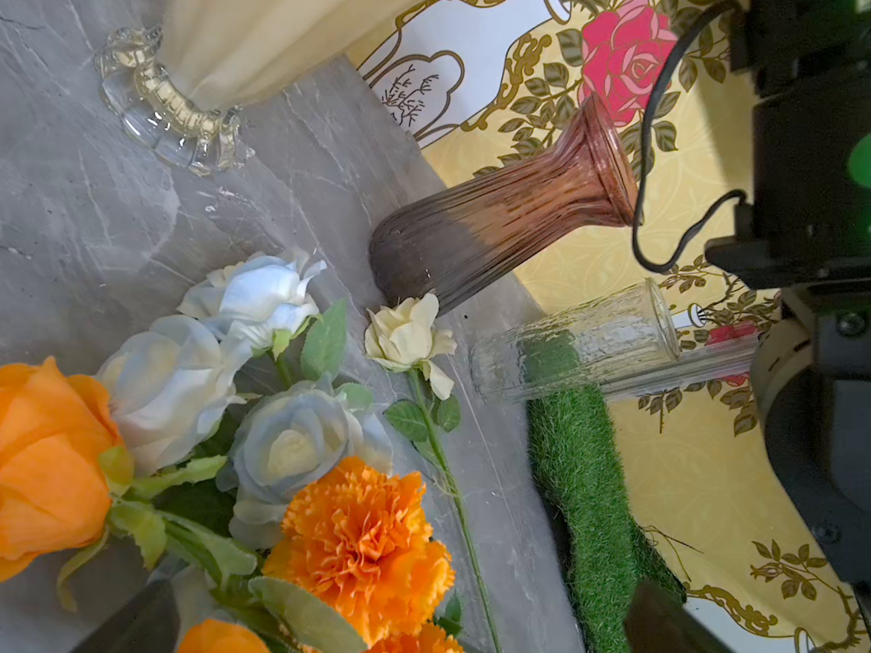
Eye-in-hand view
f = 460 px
> Is the orange rose at [5, 488] left or right of the robot hand?
Left
> Along the approach axis, how far is the orange marigold at [357, 548] ahead of the jaws?
About 2.5 inches
> How far must the arm move sideways so the gripper is aligned with the orange marigold at [357, 548]?
0.6 inches left
> Is the flower stem at [458, 502] on the gripper's right or left side?
Right
